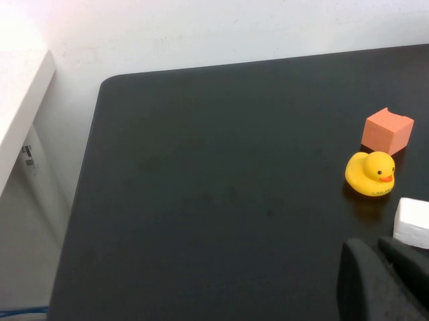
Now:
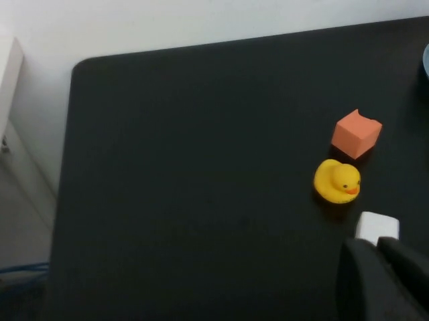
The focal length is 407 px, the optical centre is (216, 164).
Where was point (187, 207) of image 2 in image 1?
[210, 196]
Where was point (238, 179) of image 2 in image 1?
[264, 172]
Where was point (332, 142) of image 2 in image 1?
[362, 142]
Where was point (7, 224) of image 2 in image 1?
[20, 254]
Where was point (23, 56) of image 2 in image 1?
[55, 69]
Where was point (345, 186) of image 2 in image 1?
[379, 172]
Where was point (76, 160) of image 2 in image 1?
[99, 154]
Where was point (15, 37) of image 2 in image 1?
[49, 50]
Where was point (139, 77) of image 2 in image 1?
[166, 88]
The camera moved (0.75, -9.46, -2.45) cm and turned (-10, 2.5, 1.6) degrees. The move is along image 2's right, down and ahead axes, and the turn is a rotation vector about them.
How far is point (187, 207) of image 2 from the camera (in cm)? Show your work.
In image 1: (210, 196)
Lens distortion: small
Without the rotation = (210, 196) rotated by (10, -2.5, -1.6) degrees = (192, 125)
Disparity in y = 125 - 207 = -82 px
Pixels from centre = 125 - 164 = -39 px
Depth = (focal length * move down - pixels from centre * move ahead) / disparity = (407 * (-9.46) - (-39) * (-2.45)) / (-82) = (-3850.22 - 95.55) / (-82) = -3945.77 / (-82) = 48.1 cm
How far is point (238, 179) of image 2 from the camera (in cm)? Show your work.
In image 1: (264, 172)
Lens distortion: small
Without the rotation = (264, 172) rotated by (10, -2.5, -1.6) degrees = (246, 99)
Disparity in y = 99 - 179 = -80 px
Pixels from centre = 99 - 164 = -65 px
Depth = (focal length * move down - pixels from centre * move ahead) / disparity = (407 * (-9.46) - (-65) * (-2.45)) / (-80) = (-3850.22 - 159.25) / (-80) = -4009.47 / (-80) = 50.1 cm
